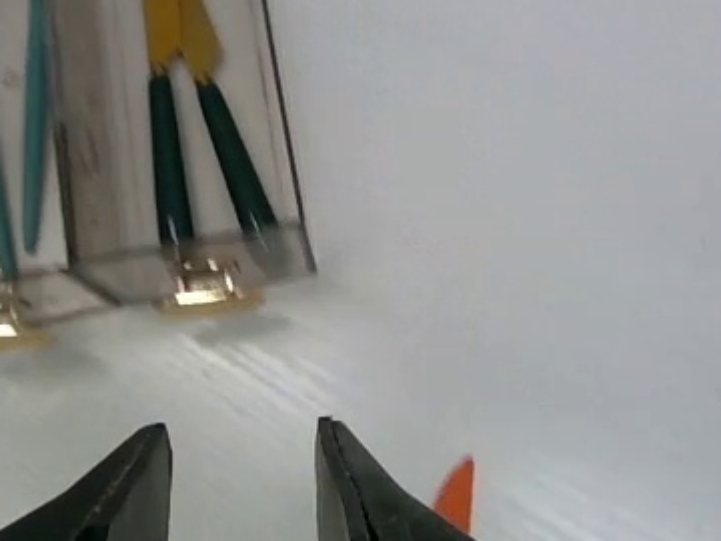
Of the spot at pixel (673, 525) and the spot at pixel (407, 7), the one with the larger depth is the spot at pixel (407, 7).
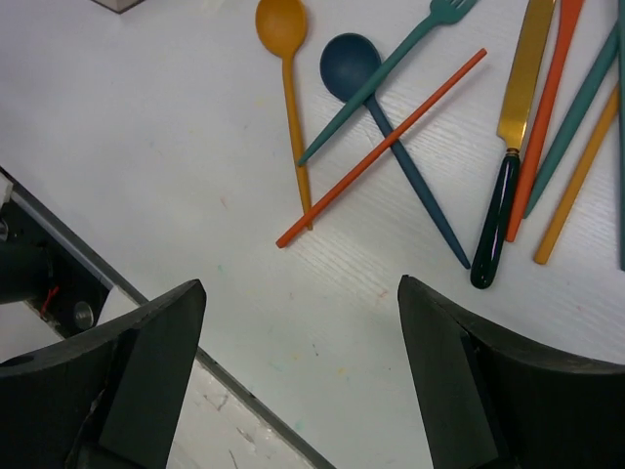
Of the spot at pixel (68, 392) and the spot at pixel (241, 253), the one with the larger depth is the spot at pixel (241, 253).
